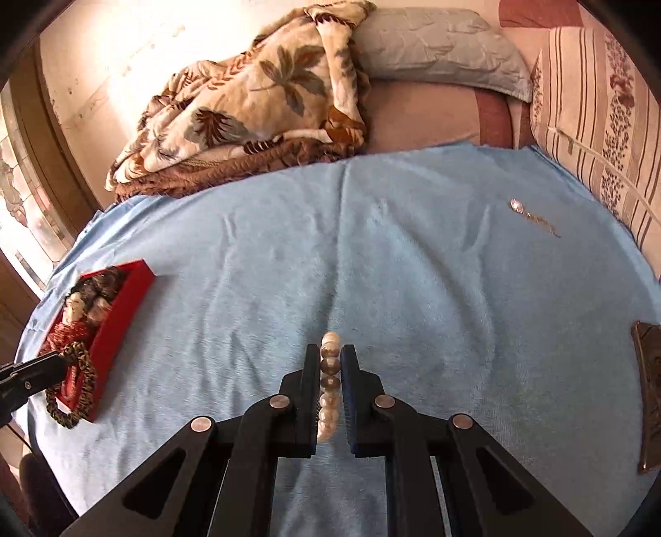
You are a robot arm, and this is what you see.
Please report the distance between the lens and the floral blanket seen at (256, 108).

Roughly 373 mm.

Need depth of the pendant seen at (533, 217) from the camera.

Roughly 234 mm.

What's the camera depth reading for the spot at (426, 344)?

Roughly 176 mm.

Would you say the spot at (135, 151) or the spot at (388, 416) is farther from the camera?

The spot at (135, 151).

